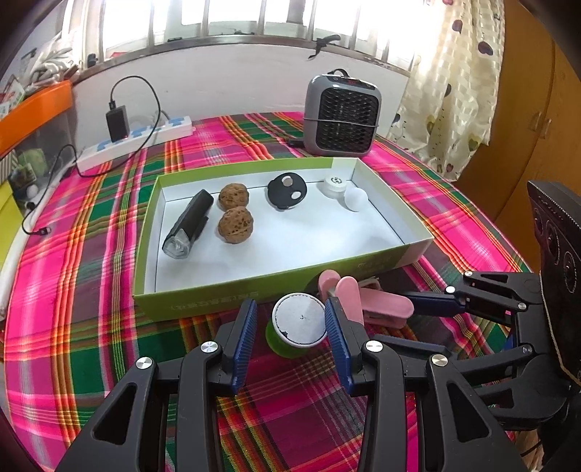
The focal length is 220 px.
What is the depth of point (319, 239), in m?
0.206
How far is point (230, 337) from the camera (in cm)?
8.4
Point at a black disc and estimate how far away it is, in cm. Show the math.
Position in the image: (286, 190)
Edge pixels: (269, 202), (303, 180)
Size in pixels = sqrt((303 - 269)^2 + (202 - 180)^2) = 40 px
Real size ≈ 4.2 cm
Distance from the camera = focal length * real size / size in pixels = 220 * 4.2 / 40 = 23.1 cm
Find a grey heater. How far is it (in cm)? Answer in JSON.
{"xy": [343, 116], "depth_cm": 27.6}
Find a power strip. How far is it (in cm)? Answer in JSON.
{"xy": [134, 142], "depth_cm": 30.7}
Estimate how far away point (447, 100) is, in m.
0.501
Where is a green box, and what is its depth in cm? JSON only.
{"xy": [255, 291], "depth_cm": 14.0}
